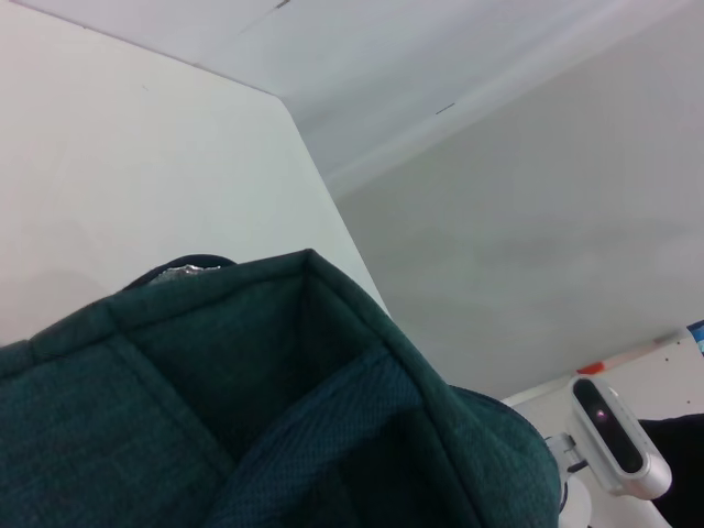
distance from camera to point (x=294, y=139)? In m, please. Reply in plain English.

0.84 m or so.

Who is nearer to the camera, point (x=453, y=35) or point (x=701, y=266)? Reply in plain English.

That's point (x=453, y=35).

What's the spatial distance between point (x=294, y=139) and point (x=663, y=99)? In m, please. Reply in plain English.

Just about 0.91 m.

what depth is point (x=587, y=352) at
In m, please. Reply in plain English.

Roughly 1.64 m from the viewpoint.

